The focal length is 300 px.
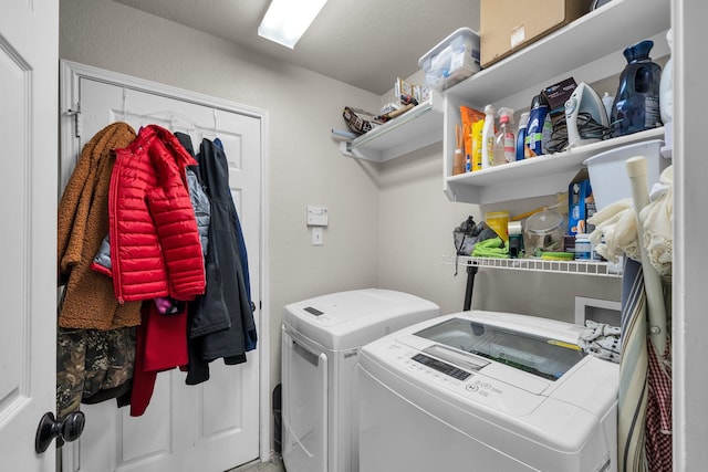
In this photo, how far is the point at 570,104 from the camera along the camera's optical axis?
37.3 inches

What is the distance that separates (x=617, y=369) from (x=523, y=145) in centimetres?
79

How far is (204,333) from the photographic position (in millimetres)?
1247

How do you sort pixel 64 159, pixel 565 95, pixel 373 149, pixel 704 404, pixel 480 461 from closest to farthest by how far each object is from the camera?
1. pixel 704 404
2. pixel 480 461
3. pixel 565 95
4. pixel 64 159
5. pixel 373 149

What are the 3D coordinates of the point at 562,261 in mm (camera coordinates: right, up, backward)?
(678, -83, -969)

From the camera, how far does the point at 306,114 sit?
2.03 m

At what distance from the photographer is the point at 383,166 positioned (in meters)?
2.35

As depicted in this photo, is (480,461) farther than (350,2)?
No

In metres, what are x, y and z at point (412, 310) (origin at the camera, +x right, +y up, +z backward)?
(0.29, -0.37, -1.47)

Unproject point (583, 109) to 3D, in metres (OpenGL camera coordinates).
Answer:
(0.73, 0.40, -0.95)

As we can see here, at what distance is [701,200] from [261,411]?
6.91ft

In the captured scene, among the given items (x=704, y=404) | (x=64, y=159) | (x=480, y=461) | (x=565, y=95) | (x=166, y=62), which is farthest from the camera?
(x=166, y=62)

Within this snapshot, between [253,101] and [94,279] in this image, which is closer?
[94,279]

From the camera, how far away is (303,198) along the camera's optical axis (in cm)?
201

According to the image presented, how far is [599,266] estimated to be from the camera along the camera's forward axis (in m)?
0.98

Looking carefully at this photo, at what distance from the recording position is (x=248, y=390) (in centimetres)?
180

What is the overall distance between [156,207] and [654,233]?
4.85 feet

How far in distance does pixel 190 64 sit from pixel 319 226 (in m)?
1.18

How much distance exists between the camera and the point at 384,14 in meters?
1.55

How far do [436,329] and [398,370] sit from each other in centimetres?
37

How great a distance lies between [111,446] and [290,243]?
1.35 meters

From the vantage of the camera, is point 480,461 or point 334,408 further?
point 334,408

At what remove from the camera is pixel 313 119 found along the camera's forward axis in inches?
80.9
